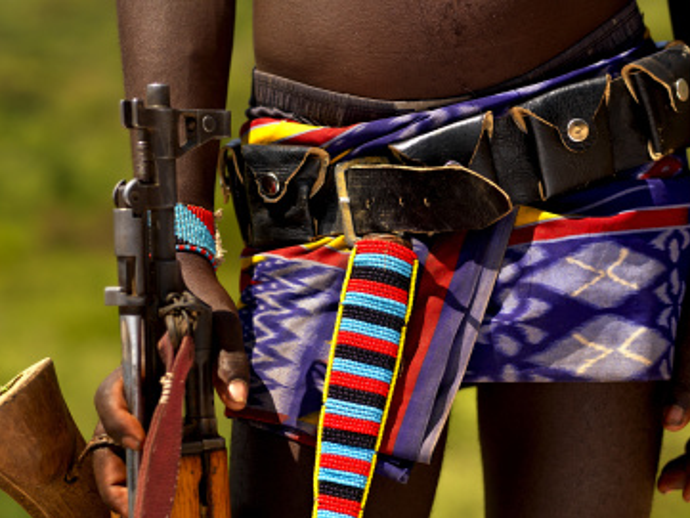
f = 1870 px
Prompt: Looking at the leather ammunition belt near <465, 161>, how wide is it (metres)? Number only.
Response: 0.08

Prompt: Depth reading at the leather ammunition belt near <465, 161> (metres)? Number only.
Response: 1.34

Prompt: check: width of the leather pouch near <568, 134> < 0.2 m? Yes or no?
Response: yes

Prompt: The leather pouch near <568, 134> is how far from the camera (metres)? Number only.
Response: 1.35

